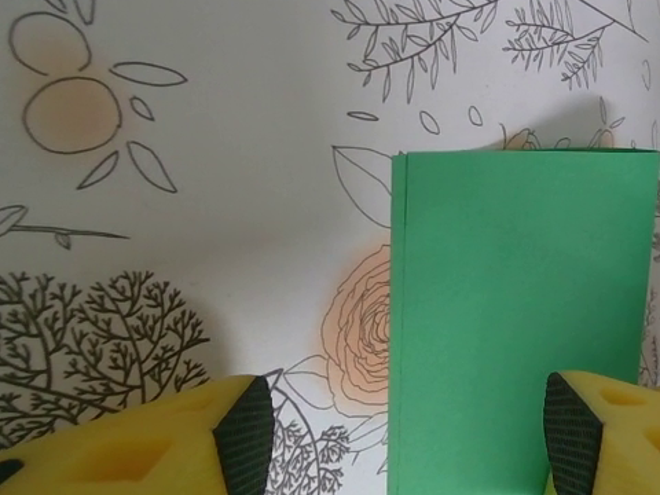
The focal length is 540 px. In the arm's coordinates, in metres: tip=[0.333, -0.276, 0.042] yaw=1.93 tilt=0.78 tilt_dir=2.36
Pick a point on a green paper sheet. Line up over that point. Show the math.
Green paper sheet: pixel (520, 264)
Spot straight below the gripper: (325, 350)
Offset right in the picture ~ 0.059 m
Offset up in the picture ~ 0.008 m
Picture right, in the arm's axes = (cos(yaw), sin(yaw)) = (cos(1.93), sin(1.93)) = (-0.352, 0.936)
Picture up, in the arm's axes = (-sin(yaw), cos(yaw)) = (-0.936, -0.352)
Move = offset right * picture right + offset up * picture up = 0.059 * (-0.352, 0.936) + 0.008 * (-0.936, -0.352) = (-0.028, 0.052) m
New position = tip + move = (0.333, -0.276) + (-0.028, 0.052) = (0.305, -0.224) m
Length of the move = sqrt((-0.028)**2 + 0.052**2) = 0.059 m
Lined up to begin with (within 0.02 m)? 0.059 >= 0.02, so no
